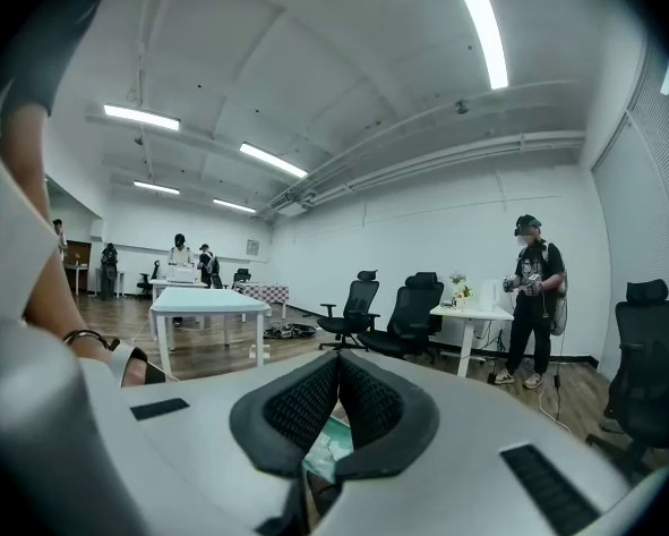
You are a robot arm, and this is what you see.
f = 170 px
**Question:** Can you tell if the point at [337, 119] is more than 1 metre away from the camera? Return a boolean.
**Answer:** True

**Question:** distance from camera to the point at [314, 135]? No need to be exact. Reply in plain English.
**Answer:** 2.6 metres or so.

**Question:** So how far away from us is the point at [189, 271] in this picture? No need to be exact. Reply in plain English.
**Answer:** It's roughly 2.2 metres from the lens.

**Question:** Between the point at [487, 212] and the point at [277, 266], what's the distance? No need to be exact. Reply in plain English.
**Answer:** The distance is about 5.4 metres.

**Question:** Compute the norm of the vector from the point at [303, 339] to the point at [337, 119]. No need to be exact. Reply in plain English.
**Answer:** About 3.6 metres apart.

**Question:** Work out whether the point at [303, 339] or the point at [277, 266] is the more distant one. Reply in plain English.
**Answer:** The point at [277, 266], by depth.

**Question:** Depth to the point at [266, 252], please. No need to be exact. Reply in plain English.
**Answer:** Estimated at 5.9 metres.

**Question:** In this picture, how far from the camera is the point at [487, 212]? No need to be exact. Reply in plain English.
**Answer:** I'd estimate 1.8 metres.

